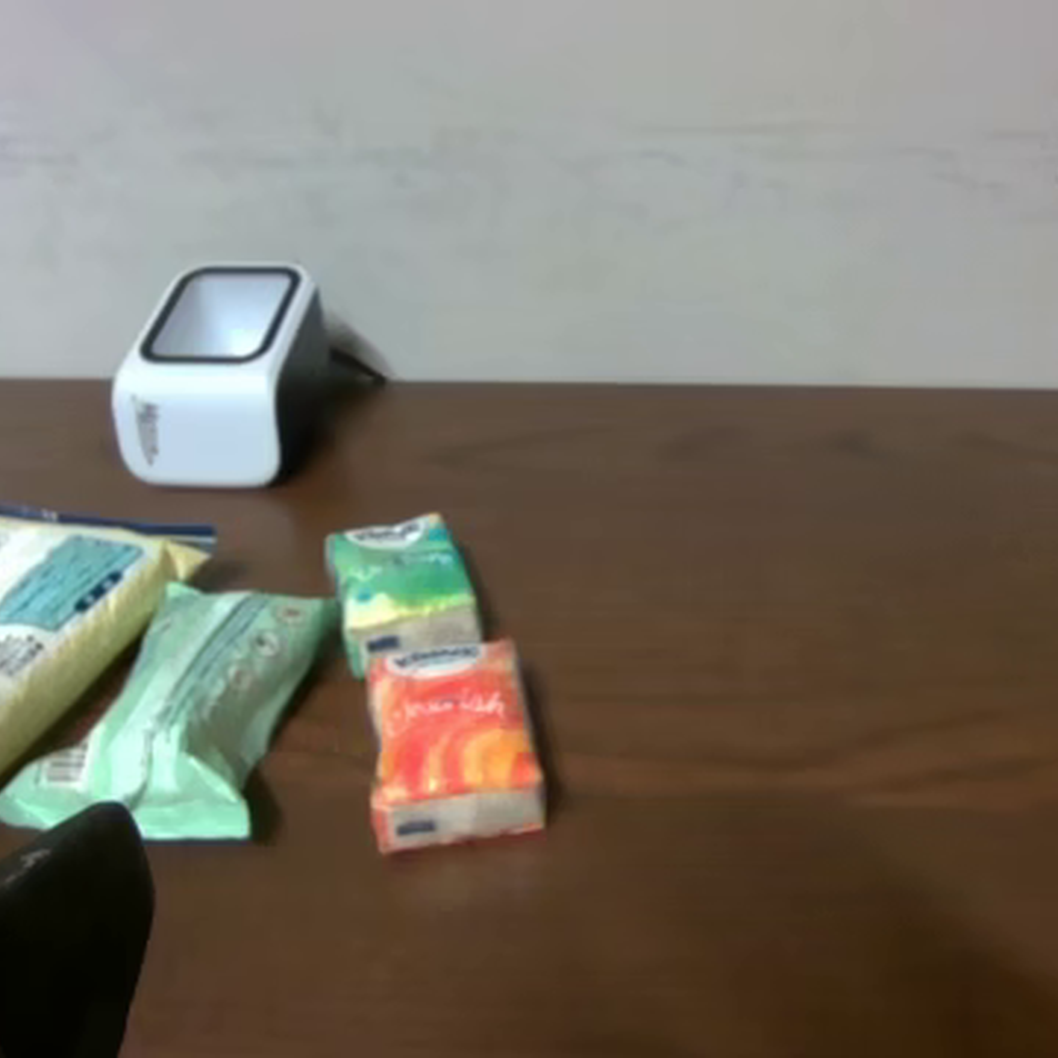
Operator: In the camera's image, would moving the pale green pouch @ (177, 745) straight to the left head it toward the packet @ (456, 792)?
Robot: no
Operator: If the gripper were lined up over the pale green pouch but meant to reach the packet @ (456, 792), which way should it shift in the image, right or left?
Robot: right
